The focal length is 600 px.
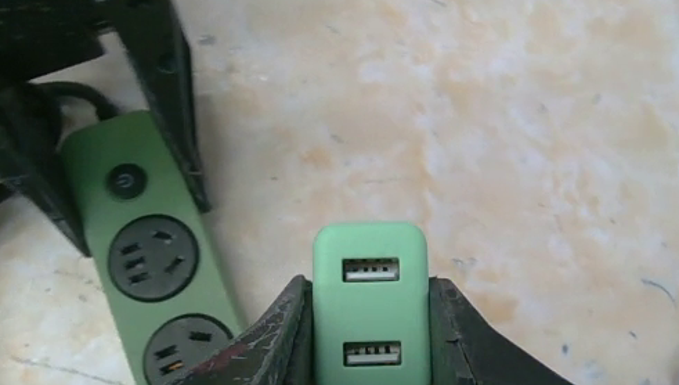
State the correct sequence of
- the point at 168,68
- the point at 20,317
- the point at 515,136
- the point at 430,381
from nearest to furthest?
the point at 430,381 < the point at 168,68 < the point at 20,317 < the point at 515,136

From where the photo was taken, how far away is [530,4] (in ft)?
1.06

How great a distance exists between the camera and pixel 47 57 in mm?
250

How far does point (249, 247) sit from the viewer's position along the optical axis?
0.28 meters

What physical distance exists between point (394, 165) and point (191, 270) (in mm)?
109

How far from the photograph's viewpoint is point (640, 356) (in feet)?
0.89

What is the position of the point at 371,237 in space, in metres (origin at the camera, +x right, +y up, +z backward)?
(0.007, -0.010, -0.131)

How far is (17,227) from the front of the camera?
0.940 feet

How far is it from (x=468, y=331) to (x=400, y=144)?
0.669 feet

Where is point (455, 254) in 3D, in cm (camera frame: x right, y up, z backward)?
(5.7, -3.0, -28.5)

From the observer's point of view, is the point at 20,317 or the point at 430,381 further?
the point at 20,317

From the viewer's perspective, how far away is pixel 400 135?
30.2 cm

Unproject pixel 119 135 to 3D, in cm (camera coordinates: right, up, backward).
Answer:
(-9.4, 2.5, -26.8)

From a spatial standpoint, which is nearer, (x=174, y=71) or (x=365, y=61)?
(x=174, y=71)

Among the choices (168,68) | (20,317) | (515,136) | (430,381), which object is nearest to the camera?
(430,381)

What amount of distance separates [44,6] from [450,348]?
17.7cm

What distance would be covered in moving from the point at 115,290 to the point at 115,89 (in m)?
0.11

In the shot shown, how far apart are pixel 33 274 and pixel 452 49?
0.23m

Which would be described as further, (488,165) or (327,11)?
(327,11)

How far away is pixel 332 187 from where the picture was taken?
11.56 inches

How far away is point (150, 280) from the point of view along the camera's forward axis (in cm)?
25.0

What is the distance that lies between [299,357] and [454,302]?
37mm

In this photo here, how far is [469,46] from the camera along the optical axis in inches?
12.45
